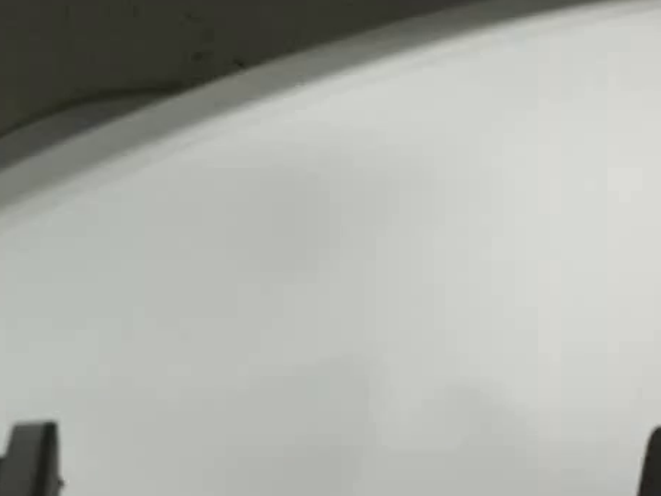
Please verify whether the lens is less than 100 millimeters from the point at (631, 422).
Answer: No
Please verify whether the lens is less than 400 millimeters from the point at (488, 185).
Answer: Yes
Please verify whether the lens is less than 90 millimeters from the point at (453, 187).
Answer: No
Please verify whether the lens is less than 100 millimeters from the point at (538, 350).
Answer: No
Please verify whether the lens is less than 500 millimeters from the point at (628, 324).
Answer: Yes
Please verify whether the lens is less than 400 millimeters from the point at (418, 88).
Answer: Yes
